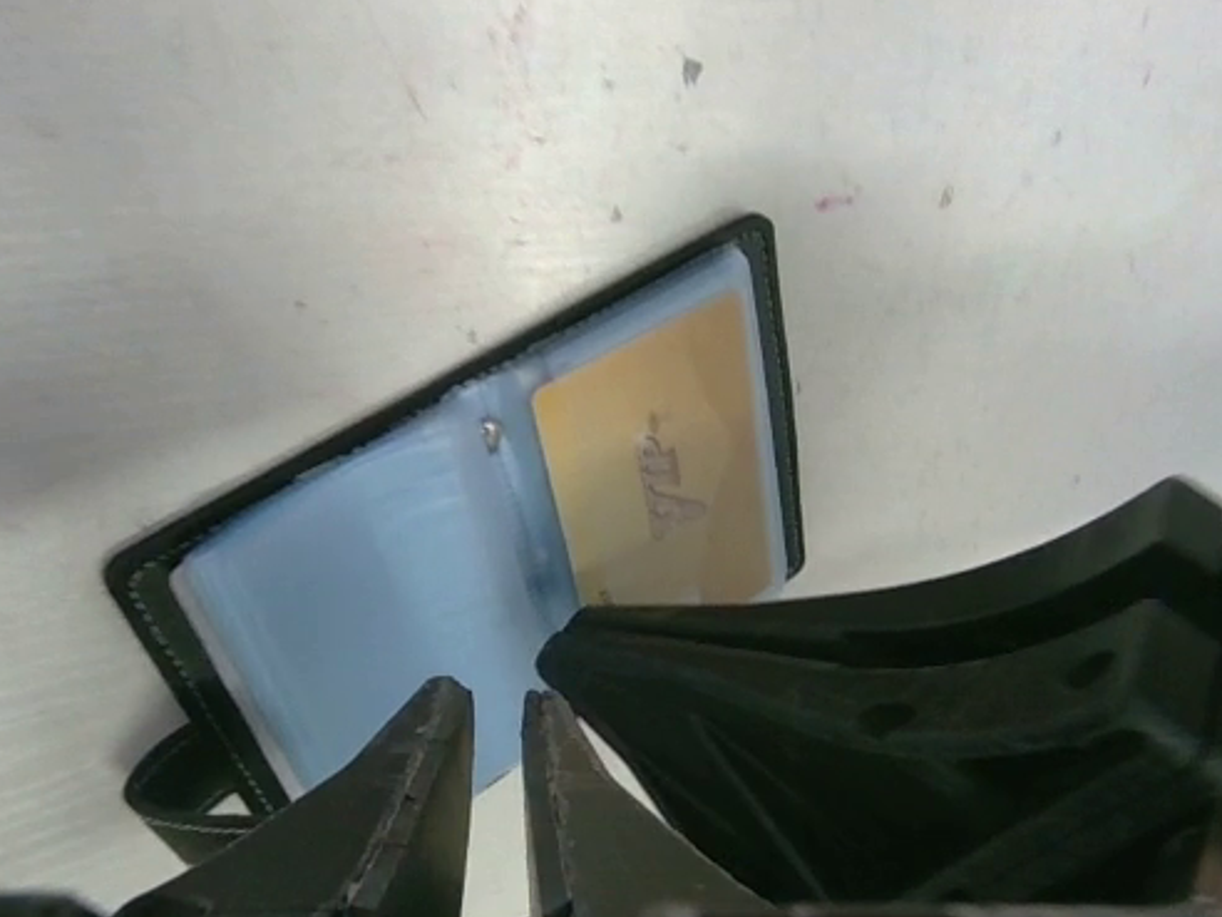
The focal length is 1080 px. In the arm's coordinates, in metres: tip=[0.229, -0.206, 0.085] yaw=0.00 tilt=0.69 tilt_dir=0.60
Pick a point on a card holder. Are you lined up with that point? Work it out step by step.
Card holder: at (408, 552)
Spot straight below the gripper: (290, 516)
Offset right in the image ≈ 0.022 m
Offset up in the image ≈ -0.014 m
Image right, in the arm's axes = (cos(yaw), sin(yaw)) = (cos(0.00), sin(0.00)) = (1.000, 0.000)
Image up, in the arm's axes = (-sin(yaw), cos(yaw)) = (0.000, 1.000)
Move = offset right × image right + offset up × image up = 0.022 × (1.000, 0.000) + (-0.014) × (0.000, 1.000) = (0.022, -0.014) m
Target = tip + move = (0.229, -0.206) + (0.022, -0.014) = (0.251, -0.220) m
Length of the move = √(0.022² + (-0.014)²) = 0.026 m
Lined up (within 0.02 m)? 0.026 ≥ 0.02, so no
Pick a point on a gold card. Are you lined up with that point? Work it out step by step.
Gold card: at (649, 428)
Spot straight below the gripper: (290, 516)
Offset right in the image ≈ 0.081 m
Offset up in the image ≈ 0.001 m
Image right, in the arm's axes = (cos(yaw), sin(yaw)) = (cos(0.00), sin(0.00)) = (1.000, 0.000)
Image up, in the arm's axes = (-sin(yaw), cos(yaw)) = (0.000, 1.000)
Move = offset right × image right + offset up × image up = 0.081 × (1.000, 0.000) + 0.001 × (0.000, 1.000) = (0.081, 0.001) m
Target = tip + move = (0.229, -0.206) + (0.081, 0.001) = (0.310, -0.205) m
Length of the move = √(0.081² + 0.001²) = 0.081 m
Lined up (within 0.02 m)? 0.081 ≥ 0.02, so no
